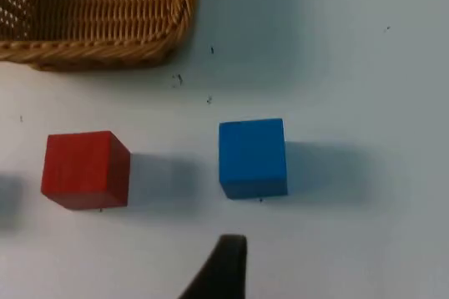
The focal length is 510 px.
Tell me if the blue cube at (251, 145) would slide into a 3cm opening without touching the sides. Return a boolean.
False
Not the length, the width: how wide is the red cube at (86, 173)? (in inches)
About 2.6in
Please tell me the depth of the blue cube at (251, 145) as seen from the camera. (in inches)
About 15.2in
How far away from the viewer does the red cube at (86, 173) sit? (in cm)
About 38.5cm
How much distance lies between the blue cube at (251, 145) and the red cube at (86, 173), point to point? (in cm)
About 12.6cm
